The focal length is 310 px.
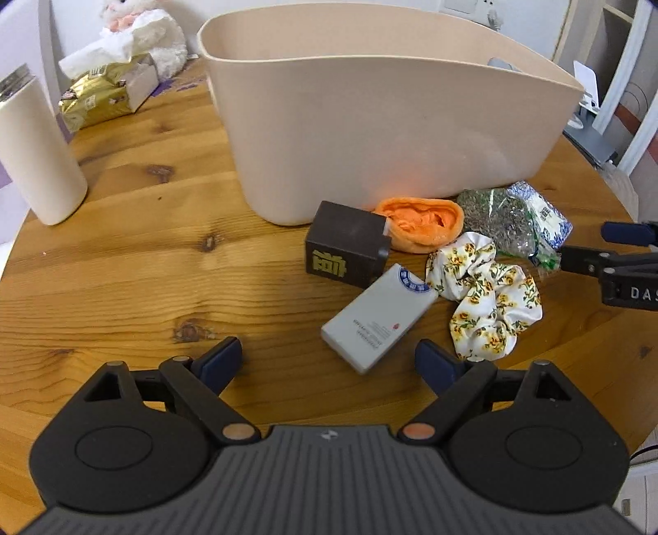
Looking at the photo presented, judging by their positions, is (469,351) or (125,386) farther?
(469,351)

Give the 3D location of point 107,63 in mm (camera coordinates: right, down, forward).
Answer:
(-314, -286, 271)

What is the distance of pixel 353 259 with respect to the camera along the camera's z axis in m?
0.160

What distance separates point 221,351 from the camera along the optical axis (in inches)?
4.70

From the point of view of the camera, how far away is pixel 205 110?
0.302 m

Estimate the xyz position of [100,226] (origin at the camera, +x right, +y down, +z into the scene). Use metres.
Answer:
(-0.191, -0.033, 0.202)

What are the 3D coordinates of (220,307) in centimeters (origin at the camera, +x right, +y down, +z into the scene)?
(-6.4, 2.3, 17.0)

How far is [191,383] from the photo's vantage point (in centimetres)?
7.9

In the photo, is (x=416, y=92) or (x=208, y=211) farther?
(x=208, y=211)

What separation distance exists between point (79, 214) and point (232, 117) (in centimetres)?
20.1

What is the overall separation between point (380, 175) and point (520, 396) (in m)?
0.140

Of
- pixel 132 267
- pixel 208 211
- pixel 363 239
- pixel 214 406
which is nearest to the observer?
pixel 214 406

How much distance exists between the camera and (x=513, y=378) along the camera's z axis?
8.2cm

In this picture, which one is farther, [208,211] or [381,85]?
[208,211]

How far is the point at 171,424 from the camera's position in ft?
0.185

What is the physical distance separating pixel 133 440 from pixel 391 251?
0.175 m

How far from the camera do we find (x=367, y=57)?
0.104 metres

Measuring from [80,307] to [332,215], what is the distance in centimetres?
18.6

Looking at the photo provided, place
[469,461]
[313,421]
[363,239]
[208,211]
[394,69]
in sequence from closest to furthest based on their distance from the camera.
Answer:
[469,461]
[394,69]
[313,421]
[363,239]
[208,211]

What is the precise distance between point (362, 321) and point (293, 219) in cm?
7.9

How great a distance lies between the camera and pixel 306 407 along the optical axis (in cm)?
14.1

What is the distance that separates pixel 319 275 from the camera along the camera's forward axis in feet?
0.590

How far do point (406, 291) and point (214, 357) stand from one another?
0.104 meters
